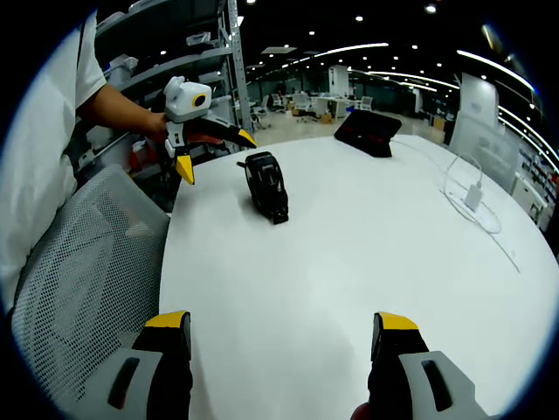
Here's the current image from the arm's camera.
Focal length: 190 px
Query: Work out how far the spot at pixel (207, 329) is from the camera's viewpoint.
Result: ~15.4 cm
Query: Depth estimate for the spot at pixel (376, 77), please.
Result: ~373.2 cm
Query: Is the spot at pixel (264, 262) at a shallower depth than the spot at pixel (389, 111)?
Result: Yes
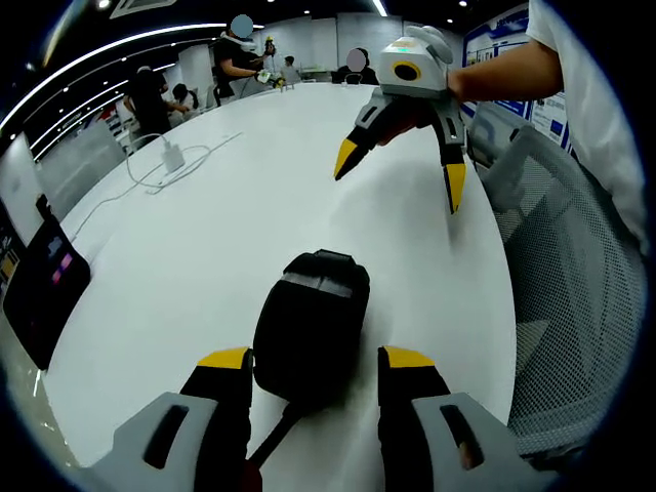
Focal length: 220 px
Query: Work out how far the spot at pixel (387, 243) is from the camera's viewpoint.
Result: ~22.5 cm
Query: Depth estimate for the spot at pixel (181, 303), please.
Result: ~18.1 cm
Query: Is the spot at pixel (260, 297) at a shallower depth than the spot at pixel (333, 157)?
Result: Yes
